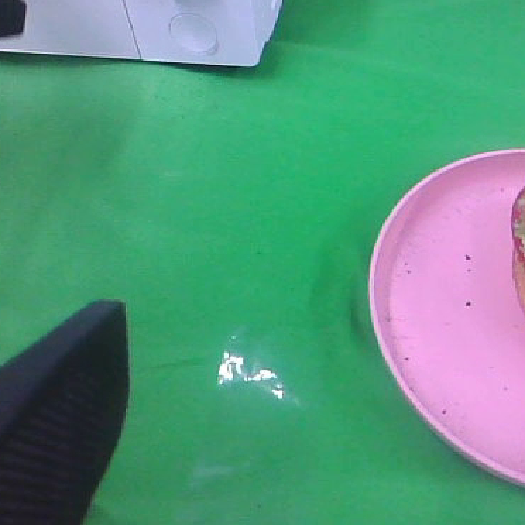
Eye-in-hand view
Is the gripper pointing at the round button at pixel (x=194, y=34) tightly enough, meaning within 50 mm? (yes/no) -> no
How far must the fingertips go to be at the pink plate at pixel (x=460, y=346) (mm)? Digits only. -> 305
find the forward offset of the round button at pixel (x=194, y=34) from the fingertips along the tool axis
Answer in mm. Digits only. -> 417
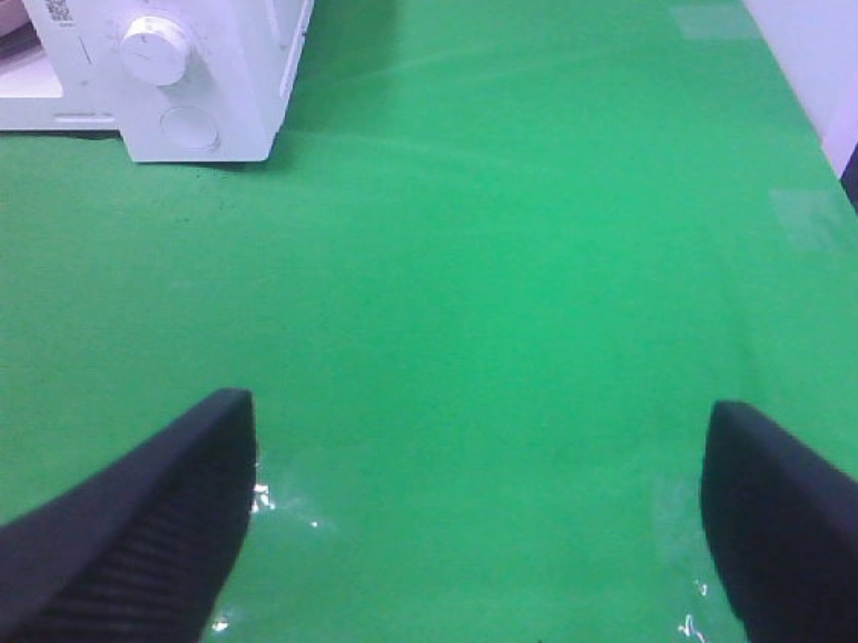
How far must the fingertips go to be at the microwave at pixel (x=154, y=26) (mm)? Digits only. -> 398
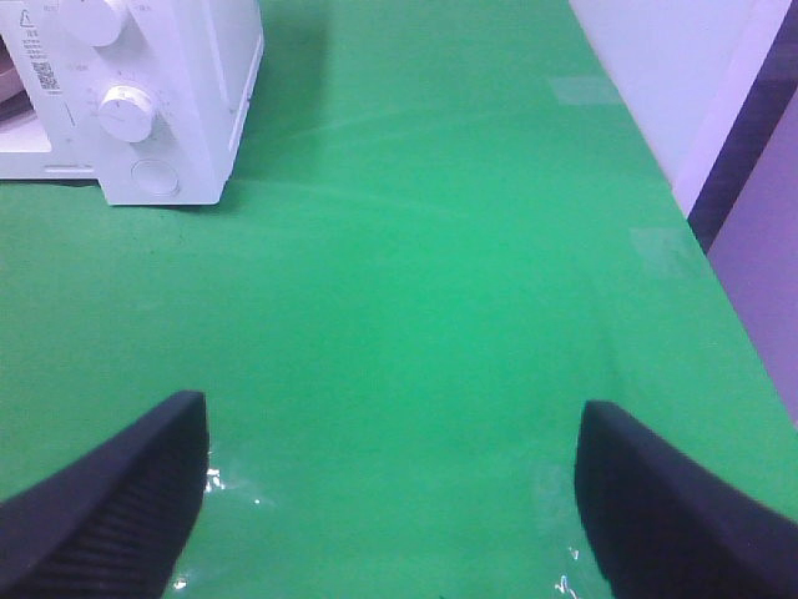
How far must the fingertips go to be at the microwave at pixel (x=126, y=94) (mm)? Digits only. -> 398
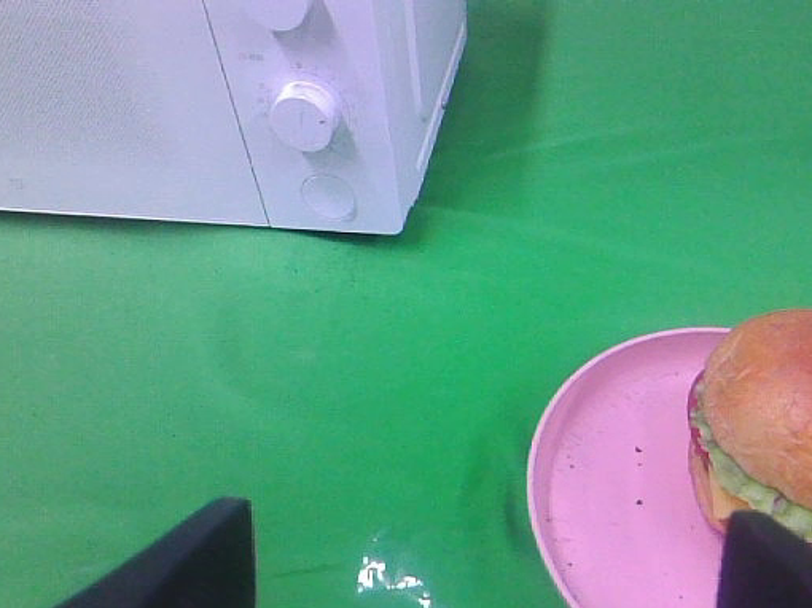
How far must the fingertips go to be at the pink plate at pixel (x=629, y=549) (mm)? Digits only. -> 306
